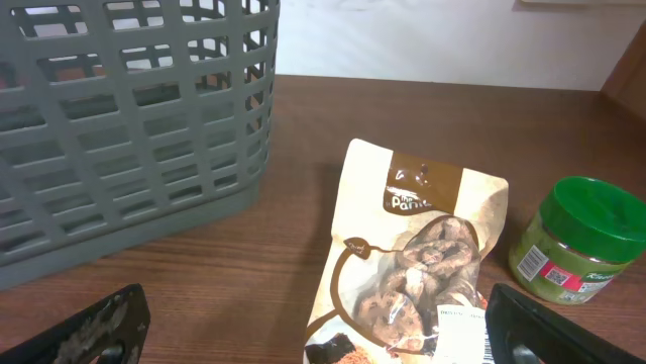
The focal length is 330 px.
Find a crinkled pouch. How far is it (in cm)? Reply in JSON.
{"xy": [420, 211], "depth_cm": 29.8}
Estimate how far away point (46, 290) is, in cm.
25.1
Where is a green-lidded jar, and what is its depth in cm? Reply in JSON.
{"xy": [581, 243], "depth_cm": 22.3}
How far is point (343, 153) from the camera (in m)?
0.414
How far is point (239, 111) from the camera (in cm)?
23.6
